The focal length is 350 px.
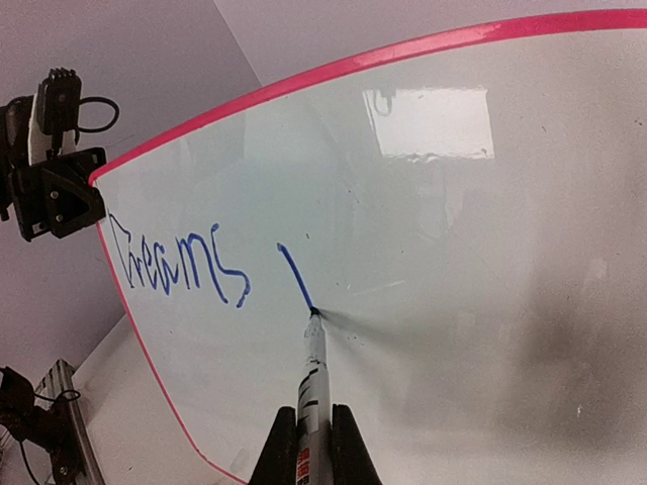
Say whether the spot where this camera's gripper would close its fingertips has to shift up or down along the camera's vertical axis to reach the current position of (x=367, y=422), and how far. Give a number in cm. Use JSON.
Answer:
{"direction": "down", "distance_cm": 3.7}

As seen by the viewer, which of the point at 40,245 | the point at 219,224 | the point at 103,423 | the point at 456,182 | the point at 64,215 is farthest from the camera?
the point at 40,245

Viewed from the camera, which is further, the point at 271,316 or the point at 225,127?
the point at 271,316

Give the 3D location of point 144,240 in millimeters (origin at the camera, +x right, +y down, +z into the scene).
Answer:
(-110, -1, 204)

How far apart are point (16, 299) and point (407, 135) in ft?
2.396

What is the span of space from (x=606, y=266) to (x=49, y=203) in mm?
351

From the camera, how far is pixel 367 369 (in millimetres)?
142

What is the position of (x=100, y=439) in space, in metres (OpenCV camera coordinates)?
(-0.330, 0.301, 0.406)

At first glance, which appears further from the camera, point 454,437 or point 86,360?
point 86,360

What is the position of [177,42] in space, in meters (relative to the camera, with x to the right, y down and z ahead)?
(-0.301, -0.436, 0.634)

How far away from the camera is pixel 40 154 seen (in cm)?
23.9

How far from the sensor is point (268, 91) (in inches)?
4.70

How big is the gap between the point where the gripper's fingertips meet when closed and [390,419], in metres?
0.068

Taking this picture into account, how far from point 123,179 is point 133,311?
11.6cm

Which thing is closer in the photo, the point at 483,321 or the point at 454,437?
the point at 483,321

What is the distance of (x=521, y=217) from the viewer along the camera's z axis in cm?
8.9

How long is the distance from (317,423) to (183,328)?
156mm

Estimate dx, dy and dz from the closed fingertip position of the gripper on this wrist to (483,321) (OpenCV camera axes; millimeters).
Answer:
(54, -25, 13)

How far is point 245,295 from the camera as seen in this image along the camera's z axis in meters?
0.168

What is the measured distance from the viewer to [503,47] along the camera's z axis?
7.4cm

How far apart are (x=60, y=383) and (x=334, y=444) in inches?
28.38

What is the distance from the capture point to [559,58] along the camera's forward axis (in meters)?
0.067

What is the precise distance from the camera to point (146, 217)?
0.637 ft

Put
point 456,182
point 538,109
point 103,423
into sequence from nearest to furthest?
1. point 538,109
2. point 456,182
3. point 103,423

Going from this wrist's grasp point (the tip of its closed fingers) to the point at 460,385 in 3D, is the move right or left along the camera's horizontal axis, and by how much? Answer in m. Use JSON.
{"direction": "right", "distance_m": 0.054}

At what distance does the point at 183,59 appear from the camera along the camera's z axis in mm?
654

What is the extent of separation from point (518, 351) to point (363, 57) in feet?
0.360
